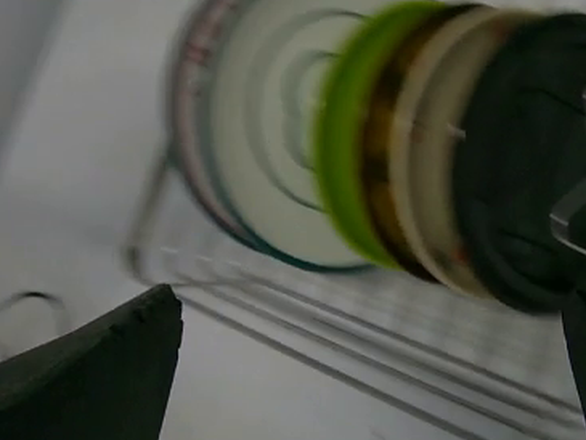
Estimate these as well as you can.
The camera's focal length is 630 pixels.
fingertips to the tan plate @ x=440, y=82 under 30 centimetres? Reply YES or NO.
Answer:
YES
